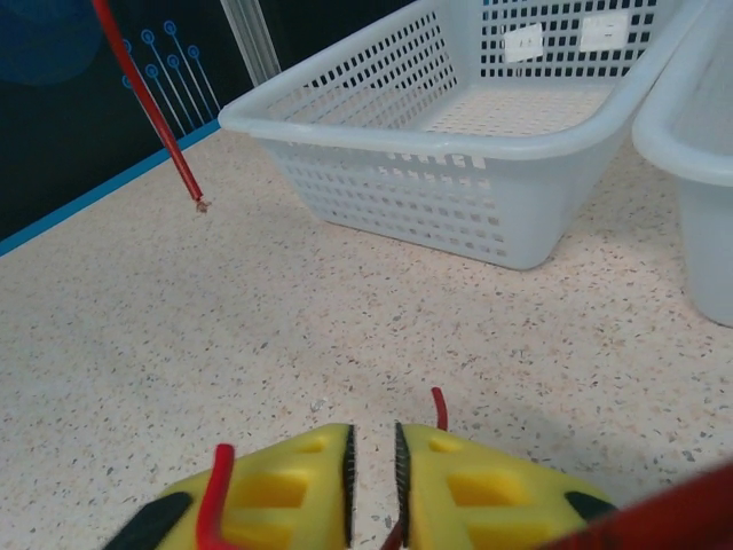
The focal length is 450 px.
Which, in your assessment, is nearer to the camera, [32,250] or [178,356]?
[178,356]

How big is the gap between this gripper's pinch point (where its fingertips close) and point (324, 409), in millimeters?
148

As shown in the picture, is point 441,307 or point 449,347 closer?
point 449,347

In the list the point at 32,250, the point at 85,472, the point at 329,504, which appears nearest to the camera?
the point at 329,504

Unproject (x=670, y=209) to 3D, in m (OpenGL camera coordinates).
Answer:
(0.197, 0.046, -0.289)

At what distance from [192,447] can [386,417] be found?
105 mm

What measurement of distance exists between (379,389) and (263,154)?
37.7 cm

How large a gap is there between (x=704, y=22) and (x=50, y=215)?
2.207 feet

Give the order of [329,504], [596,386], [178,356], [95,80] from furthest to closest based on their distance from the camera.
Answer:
[95,80]
[178,356]
[596,386]
[329,504]

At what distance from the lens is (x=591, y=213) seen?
30.4 centimetres

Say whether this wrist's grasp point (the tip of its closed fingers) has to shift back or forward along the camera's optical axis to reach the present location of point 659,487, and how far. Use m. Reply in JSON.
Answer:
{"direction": "forward", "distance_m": 0.078}

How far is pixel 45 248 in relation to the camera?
474 millimetres

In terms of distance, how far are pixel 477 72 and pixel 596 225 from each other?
286 mm

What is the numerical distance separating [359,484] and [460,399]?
0.063 m

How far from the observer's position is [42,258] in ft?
1.496

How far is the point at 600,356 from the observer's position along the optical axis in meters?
0.220

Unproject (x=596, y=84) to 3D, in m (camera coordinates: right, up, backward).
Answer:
(0.221, 0.189, -0.430)

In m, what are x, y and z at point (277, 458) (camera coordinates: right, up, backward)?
(-0.015, -0.030, -0.075)

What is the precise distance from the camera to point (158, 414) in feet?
0.850

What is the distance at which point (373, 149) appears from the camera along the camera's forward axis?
0.732ft

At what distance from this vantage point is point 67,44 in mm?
544

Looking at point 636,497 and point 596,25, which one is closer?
point 636,497

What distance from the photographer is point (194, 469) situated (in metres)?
0.226

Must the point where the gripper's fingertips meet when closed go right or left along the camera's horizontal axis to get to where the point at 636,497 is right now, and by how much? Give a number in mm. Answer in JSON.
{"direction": "right", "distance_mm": 102}

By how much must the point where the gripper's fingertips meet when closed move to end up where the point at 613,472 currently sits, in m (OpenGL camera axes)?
(0.097, -0.043, -0.086)

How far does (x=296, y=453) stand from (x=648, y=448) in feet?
0.561

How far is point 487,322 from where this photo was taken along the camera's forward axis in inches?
10.00
